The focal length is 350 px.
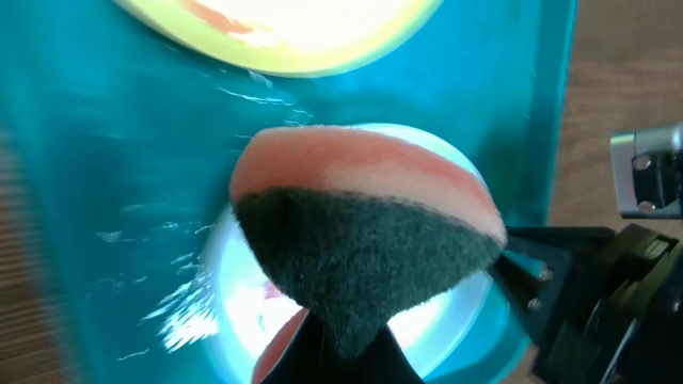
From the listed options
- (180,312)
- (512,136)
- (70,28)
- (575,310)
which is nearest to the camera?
(70,28)

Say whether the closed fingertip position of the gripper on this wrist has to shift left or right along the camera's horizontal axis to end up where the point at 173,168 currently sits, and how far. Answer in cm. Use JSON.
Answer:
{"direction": "left", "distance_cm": 8.4}

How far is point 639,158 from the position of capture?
0.471 feet

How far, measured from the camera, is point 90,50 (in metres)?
0.148

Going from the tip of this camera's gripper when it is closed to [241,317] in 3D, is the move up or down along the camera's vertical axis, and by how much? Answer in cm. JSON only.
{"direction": "down", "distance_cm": 4.0}

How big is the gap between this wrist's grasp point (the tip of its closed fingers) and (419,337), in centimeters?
19.3

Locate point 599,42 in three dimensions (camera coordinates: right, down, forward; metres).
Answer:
(0.188, -0.111, 0.252)

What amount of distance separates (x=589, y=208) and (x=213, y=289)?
305 millimetres

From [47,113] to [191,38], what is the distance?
6.9 centimetres

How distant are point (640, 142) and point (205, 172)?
0.198m

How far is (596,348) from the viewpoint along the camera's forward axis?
0.499 feet

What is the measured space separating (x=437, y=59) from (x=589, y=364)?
17.3cm

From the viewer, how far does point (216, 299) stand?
0.198m

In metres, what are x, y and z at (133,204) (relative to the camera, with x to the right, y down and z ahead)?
(-0.103, 0.006, 0.170)

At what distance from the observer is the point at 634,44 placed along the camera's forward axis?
0.265 metres

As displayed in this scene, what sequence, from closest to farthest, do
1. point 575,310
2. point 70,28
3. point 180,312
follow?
point 70,28
point 575,310
point 180,312

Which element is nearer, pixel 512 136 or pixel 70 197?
pixel 70 197

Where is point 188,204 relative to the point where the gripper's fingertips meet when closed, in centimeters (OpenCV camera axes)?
(-7.9, -2.8, 8.4)

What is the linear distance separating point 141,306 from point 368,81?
0.174 metres

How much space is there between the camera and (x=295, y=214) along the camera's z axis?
0.067m

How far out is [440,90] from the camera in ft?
0.697

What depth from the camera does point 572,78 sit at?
0.824 feet

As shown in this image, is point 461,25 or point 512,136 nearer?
point 461,25

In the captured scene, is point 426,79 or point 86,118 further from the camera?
point 426,79

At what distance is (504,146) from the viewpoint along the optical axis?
0.242 m

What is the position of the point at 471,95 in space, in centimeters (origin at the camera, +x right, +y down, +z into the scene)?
(8.2, -6.2, 22.1)

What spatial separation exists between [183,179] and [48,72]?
6.9cm
